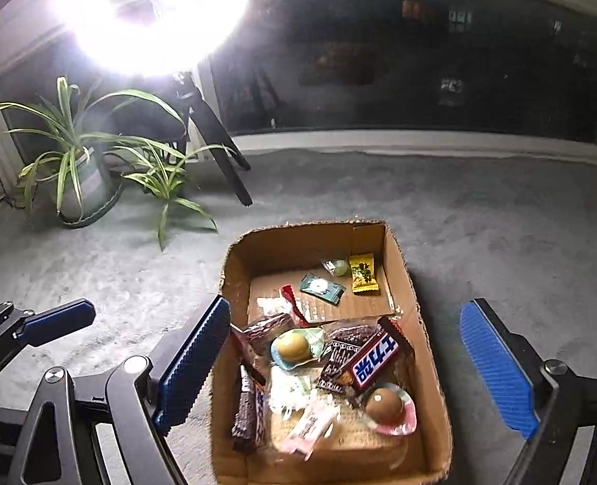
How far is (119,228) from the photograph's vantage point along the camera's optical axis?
47.0 cm

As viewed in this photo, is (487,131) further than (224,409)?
Yes

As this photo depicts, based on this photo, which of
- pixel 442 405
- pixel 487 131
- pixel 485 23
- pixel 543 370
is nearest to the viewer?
pixel 543 370

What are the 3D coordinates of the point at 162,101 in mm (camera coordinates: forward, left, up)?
(373, 190, 183)

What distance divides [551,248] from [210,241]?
475 millimetres

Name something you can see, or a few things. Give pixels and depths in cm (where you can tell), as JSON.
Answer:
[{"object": "potted spider plant", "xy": [78, 176]}, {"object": "dark tripod", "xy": [225, 164], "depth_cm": 43.1}, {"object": "yellow packet", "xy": [363, 274], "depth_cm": 34.4}, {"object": "green packet", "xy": [323, 287], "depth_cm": 34.4}, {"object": "shallow cardboard box", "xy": [402, 289], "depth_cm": 28.9}, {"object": "bread pack", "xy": [341, 445], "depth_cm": 20.5}]

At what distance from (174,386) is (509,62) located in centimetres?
61.3

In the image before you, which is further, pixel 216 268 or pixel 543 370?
pixel 216 268

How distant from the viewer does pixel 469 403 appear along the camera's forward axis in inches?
9.47

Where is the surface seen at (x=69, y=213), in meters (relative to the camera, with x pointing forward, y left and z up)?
(0.467, 0.420, 0.040)

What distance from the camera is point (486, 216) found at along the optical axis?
0.40m

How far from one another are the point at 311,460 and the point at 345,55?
1.747ft

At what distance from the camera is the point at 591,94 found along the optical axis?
385 mm

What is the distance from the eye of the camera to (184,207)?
48.3 cm

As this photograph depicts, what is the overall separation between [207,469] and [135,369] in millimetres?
238

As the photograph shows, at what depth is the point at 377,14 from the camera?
384 mm

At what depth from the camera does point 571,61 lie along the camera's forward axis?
351 mm

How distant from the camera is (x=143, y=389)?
0.07 m
